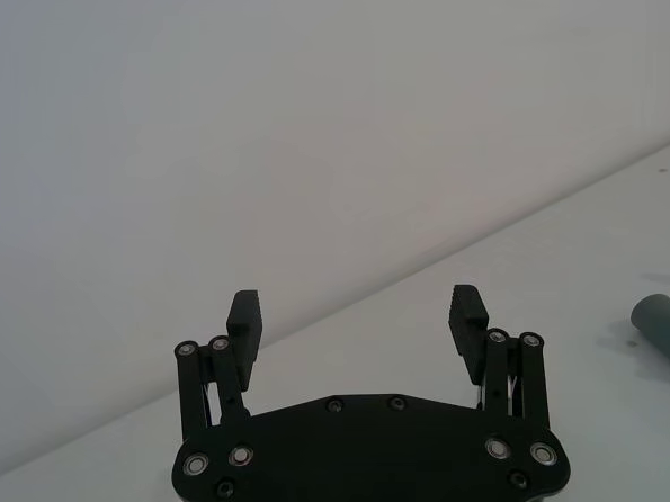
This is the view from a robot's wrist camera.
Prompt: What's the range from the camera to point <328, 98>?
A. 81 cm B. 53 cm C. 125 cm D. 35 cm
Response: D. 35 cm

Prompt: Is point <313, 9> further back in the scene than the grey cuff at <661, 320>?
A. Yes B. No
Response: A. Yes

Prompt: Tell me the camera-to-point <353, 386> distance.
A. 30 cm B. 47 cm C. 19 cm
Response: A. 30 cm

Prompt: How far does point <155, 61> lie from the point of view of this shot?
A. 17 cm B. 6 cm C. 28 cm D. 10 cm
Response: C. 28 cm

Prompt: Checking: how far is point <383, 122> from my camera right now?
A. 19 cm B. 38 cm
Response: B. 38 cm

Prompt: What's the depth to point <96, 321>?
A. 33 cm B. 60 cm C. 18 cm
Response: A. 33 cm

